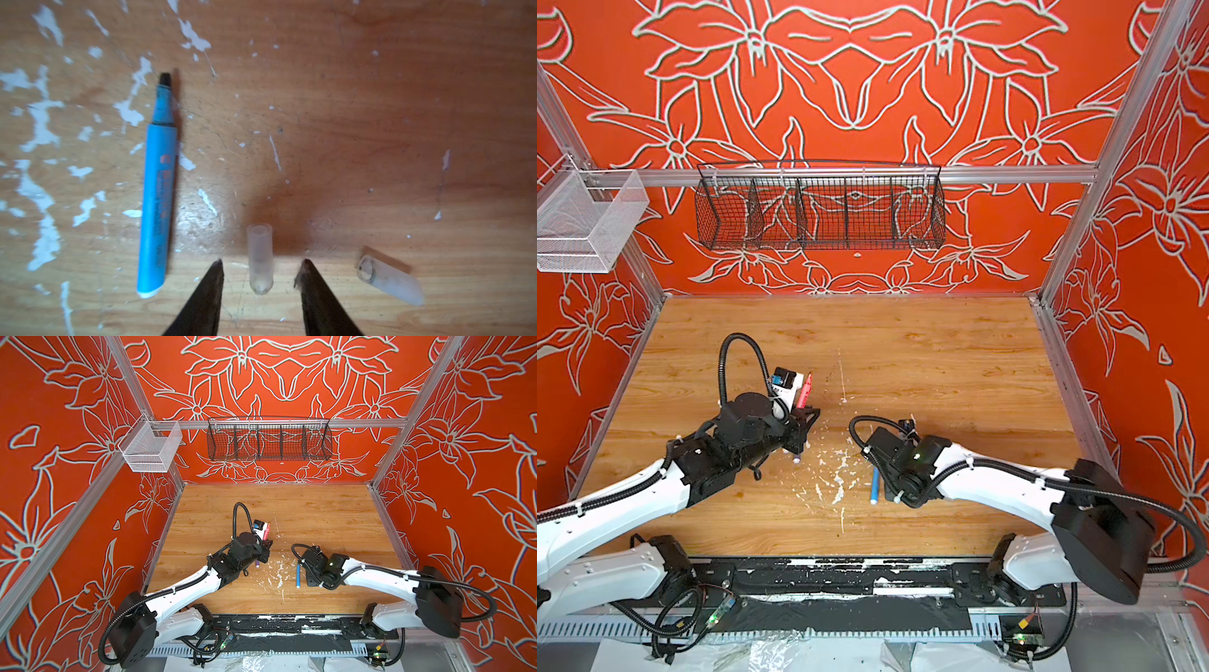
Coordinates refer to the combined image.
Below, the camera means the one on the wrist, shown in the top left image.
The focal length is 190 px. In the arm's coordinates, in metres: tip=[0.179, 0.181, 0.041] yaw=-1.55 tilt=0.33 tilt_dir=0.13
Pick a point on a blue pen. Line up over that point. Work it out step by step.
Blue pen: at (156, 189)
Spot straight below the gripper: (261, 243)
Offset right in the image ~ -0.057 m
Offset up in the image ~ 0.034 m
Image right, in the arm's axes = (cos(yaw), sin(yaw)) = (cos(-1.55), sin(-1.55)) = (0.021, -1.000)
Image up, in the arm's axes = (-sin(yaw), cos(yaw)) = (1.000, 0.021)
Move = offset right * image right + offset up * image up = -0.057 * (0.021, -1.000) + 0.034 * (1.000, 0.021) = (0.033, 0.058) m
New position = tip + move = (0.179, 0.181) + (0.033, 0.058) = (0.212, 0.239) m
Distance to move = sqrt(0.033**2 + 0.058**2) = 0.067 m
Already lined up (within 0.02 m)? 0.067 >= 0.02, so no
